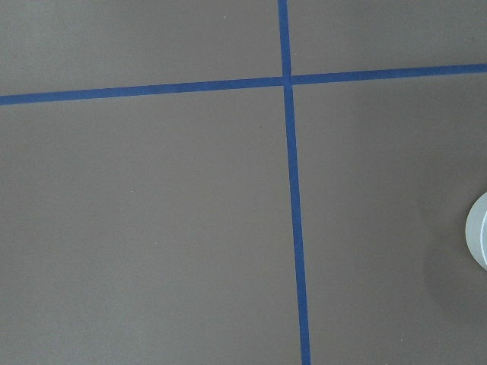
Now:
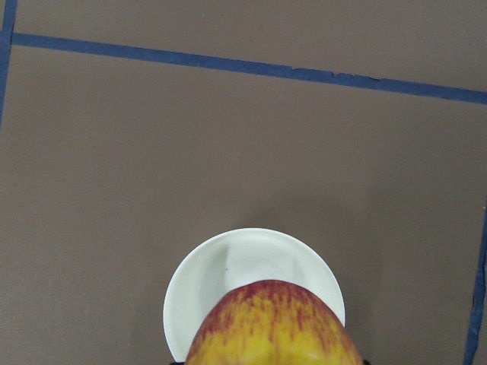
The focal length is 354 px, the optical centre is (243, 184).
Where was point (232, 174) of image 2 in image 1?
[474, 148]
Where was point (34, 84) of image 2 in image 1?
[315, 111]
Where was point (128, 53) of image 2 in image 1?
[381, 75]
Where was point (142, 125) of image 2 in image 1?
[402, 125]
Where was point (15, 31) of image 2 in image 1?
[293, 74]
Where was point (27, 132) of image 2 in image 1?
[316, 148]
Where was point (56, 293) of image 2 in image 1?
[361, 262]
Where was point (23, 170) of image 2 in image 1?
[319, 176]
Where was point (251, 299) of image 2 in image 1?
out of view
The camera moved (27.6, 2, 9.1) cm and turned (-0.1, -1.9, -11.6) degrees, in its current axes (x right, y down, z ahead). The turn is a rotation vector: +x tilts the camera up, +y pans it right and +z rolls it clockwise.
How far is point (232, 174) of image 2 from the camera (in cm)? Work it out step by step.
Match in image 1: (474, 148)
Lens distortion: small
Without the rotation = (474, 148) rotated by (0.1, 1.9, 11.6) degrees = (494, 196)
Parallax in x = 494 - 232 = 262 px
Pixels from centre = 494 - 243 = 251 px
Depth = (focal length · move right - pixels from centre · move ahead) / parallax = (354 · 27.6 - 251 · 9.1) / 262 = (9770.4 - 2284.1) / 262 = 7486.3 / 262 = 28.6 cm
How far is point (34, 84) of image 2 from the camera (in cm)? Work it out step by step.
Match in image 1: (315, 111)
Lens distortion: small
Without the rotation = (315, 111) rotated by (0.1, 1.9, 11.6) degrees = (341, 127)
Parallax in x = 341 - 34 = 307 px
Pixels from centre = 341 - 243 = 98 px
Depth = (focal length · move right - pixels from centre · move ahead) / parallax = (354 · 27.6 - 98 · 9.1) / 307 = (9770.4 - 891.8) / 307 = 8878.6 / 307 = 28.9 cm
